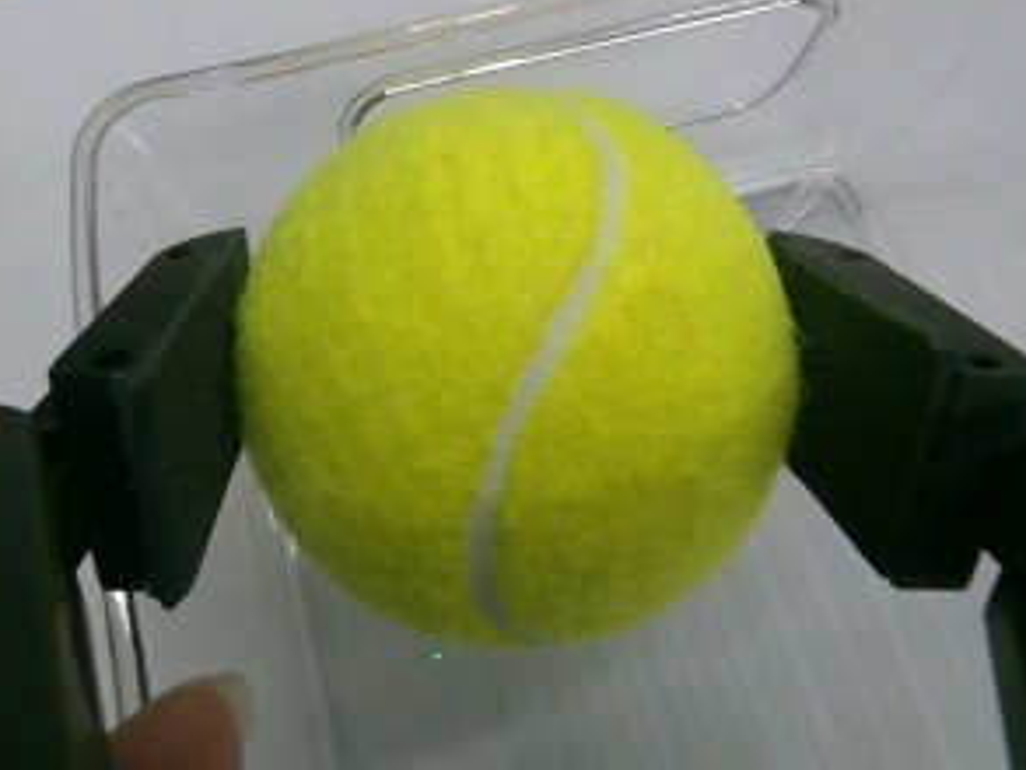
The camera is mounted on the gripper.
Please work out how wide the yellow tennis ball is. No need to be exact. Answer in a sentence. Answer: The breadth of the yellow tennis ball is about 7 centimetres.
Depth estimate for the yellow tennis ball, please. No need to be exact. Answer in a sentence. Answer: The camera is separated from the yellow tennis ball by 8 centimetres.
